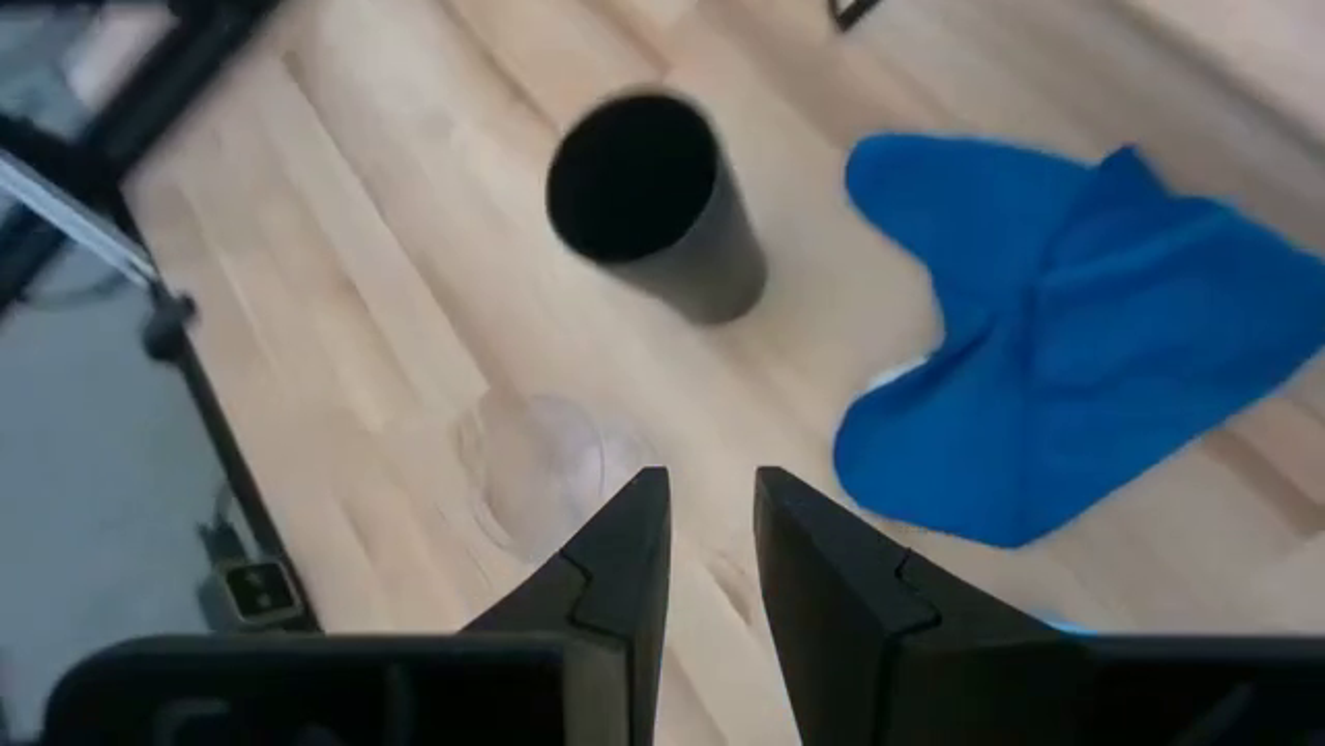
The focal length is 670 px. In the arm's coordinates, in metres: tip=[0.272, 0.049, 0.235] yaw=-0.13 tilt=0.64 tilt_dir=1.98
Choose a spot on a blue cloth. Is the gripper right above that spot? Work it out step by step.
Blue cloth: pixel (1133, 307)
Where the gripper would land: (859, 498)
Offset right in the picture ≈ 0.122 m
Offset up in the picture ≈ 0.083 m
Picture right, in the arm's axes = (cos(yaw), sin(yaw)) = (cos(-0.13), sin(-0.13)) = (0.992, -0.130)
Picture up, in the arm's axes = (-sin(yaw), cos(yaw)) = (0.130, 0.992)
Move = offset right × picture right + offset up × picture up = 0.122 × (0.992, -0.130) + 0.083 × (0.130, 0.992) = (0.132, 0.066) m
Goal = tip + move = (0.272, 0.049) + (0.132, 0.066) = (0.404, 0.115) m
Length of the move = √(0.132² + 0.066²) = 0.148 m
Lined up (within 0.02 m)? 0.148 ≥ 0.02, so no
